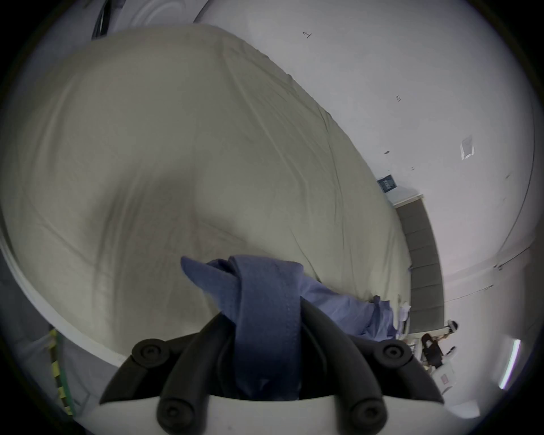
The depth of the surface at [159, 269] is 140 mm.
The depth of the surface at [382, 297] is 483 mm.
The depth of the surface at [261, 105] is 360 mm.
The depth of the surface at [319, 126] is 583 mm.
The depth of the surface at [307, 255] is 289 mm.
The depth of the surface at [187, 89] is 228 mm.
